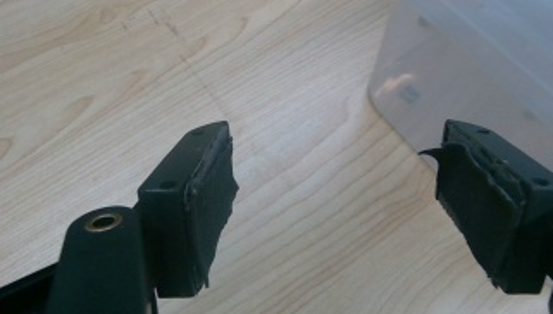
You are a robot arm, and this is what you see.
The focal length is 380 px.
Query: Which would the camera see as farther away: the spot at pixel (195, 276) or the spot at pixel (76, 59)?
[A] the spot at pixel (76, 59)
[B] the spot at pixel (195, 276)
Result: [A] the spot at pixel (76, 59)
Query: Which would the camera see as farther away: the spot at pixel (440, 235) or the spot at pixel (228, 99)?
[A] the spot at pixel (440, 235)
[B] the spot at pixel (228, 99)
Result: [B] the spot at pixel (228, 99)
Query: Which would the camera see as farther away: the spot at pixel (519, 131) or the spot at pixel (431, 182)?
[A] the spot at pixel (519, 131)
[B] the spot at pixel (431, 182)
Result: [B] the spot at pixel (431, 182)
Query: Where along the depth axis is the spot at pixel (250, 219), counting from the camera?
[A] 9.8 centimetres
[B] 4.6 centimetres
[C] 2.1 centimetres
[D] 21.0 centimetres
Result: [D] 21.0 centimetres
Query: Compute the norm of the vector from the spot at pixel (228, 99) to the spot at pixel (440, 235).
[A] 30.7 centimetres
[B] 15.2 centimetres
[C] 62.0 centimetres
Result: [B] 15.2 centimetres
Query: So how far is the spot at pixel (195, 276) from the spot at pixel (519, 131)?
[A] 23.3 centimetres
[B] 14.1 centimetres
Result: [B] 14.1 centimetres
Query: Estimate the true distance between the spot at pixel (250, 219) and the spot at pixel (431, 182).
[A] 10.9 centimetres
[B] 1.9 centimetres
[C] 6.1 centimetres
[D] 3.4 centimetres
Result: [A] 10.9 centimetres
